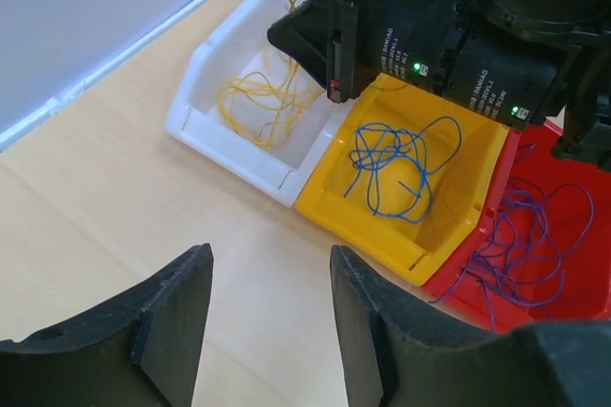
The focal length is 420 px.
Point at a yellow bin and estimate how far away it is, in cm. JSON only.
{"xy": [414, 249], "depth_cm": 32.1}
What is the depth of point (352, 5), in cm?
22.4
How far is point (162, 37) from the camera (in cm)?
40.1
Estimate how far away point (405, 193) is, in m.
0.39
